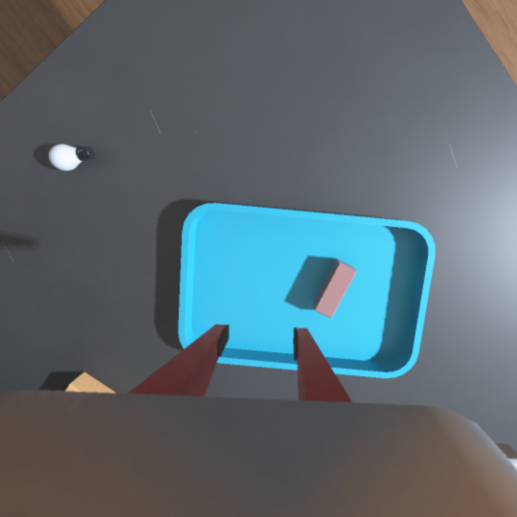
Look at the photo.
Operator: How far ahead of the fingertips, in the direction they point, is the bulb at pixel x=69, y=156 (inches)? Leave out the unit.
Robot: 6.6
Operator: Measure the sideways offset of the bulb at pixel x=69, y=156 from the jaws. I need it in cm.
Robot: left by 18.9
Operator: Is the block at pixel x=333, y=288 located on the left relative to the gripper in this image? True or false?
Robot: false
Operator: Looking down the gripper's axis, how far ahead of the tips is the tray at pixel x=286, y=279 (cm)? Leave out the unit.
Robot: 18.4
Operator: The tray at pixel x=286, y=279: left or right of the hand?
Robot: right
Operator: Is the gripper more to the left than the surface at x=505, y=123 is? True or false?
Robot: true
